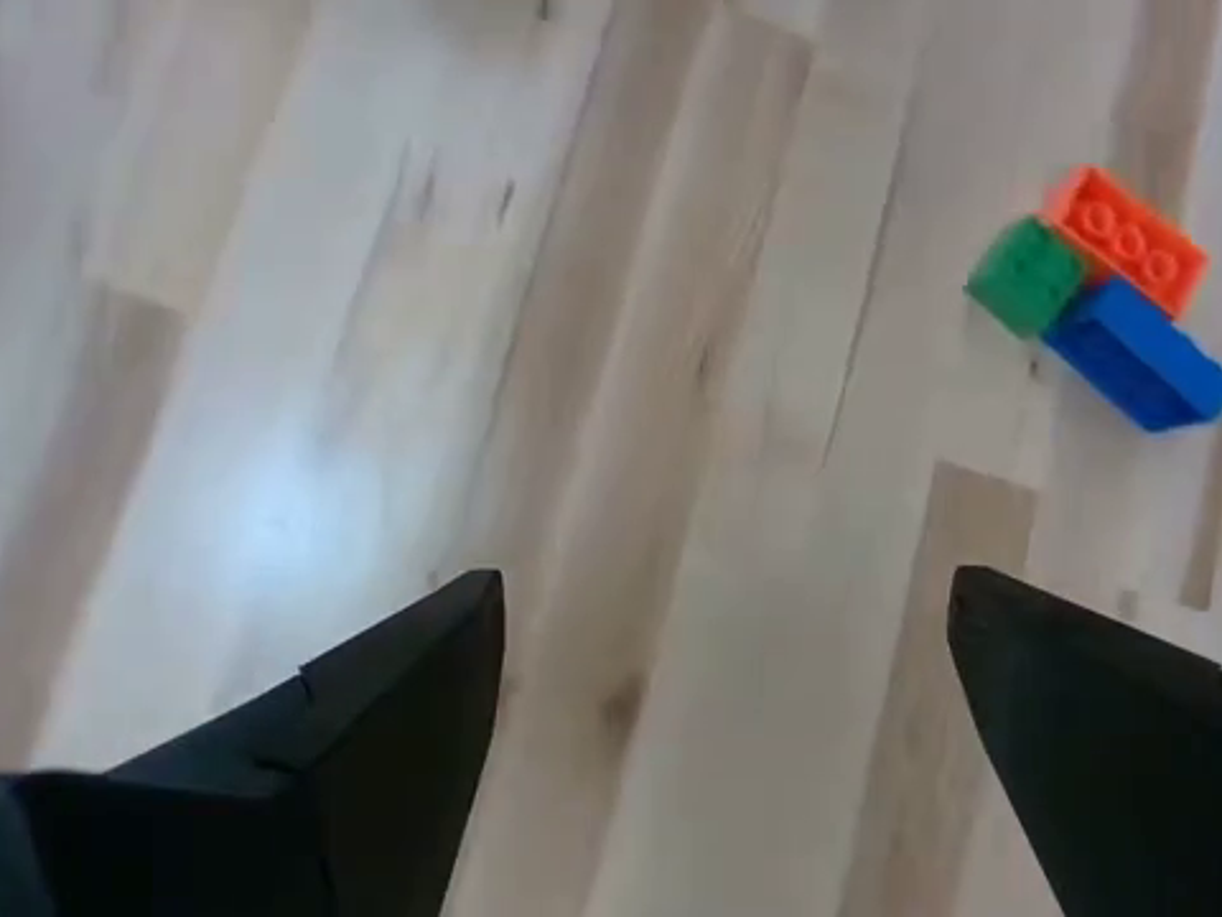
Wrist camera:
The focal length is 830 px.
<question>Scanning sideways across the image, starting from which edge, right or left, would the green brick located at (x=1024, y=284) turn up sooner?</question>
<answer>Right</answer>
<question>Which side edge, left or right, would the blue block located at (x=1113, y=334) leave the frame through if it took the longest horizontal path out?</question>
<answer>Left</answer>
